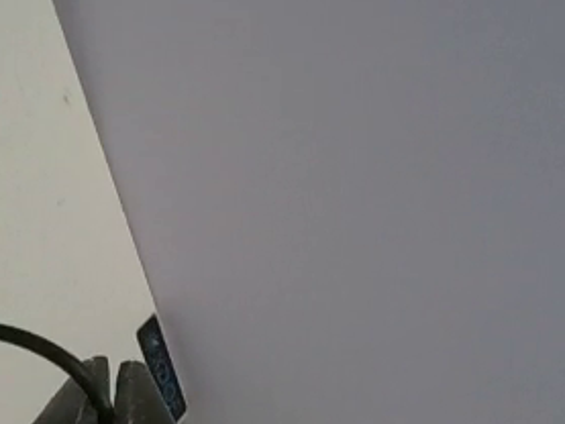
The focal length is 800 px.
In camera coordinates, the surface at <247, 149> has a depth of 60.5 centimetres.
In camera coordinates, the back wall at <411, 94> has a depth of 53.9 centimetres.
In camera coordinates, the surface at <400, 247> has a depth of 59.2 centimetres.
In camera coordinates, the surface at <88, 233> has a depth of 63.1 centimetres.
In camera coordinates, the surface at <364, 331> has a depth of 63.9 centimetres.
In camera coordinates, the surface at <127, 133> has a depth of 64.2 centimetres.
